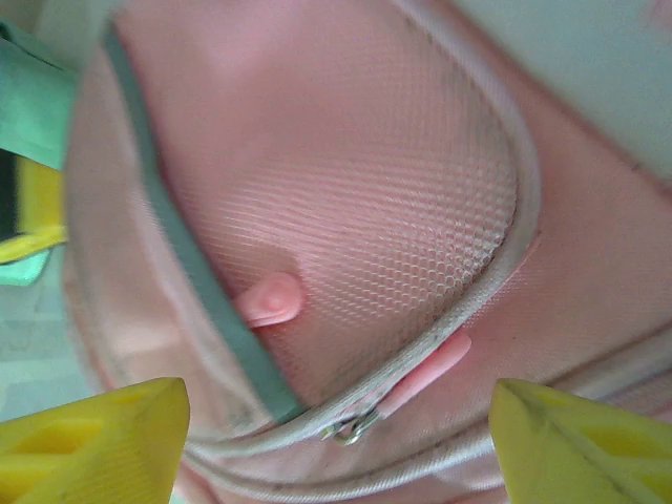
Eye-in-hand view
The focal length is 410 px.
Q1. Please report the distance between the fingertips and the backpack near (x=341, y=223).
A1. 50 mm

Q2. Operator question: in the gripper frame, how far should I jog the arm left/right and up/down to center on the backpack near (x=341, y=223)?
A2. 1 mm right; 26 mm up

